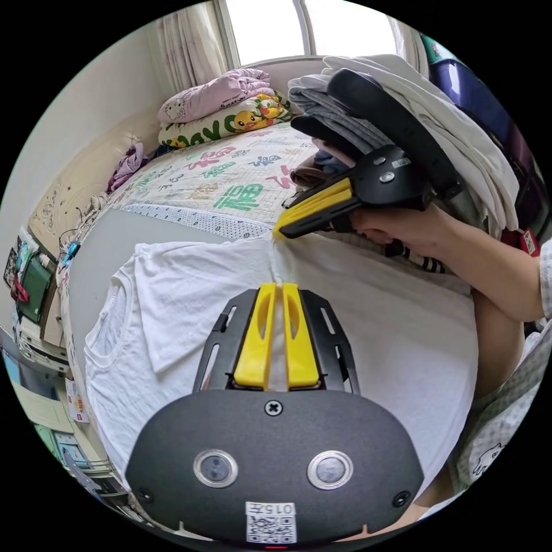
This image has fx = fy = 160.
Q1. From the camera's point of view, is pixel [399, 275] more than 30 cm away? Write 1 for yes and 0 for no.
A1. 0

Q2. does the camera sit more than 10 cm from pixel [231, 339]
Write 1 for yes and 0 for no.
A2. 0

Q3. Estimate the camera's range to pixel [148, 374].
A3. Approx. 15.6 cm

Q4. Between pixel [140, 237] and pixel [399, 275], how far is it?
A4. Approx. 54.3 cm

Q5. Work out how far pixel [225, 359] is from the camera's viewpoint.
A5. Approx. 6.7 cm

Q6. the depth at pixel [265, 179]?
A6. Approx. 33.9 cm

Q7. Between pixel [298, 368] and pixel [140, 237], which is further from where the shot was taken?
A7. Pixel [140, 237]

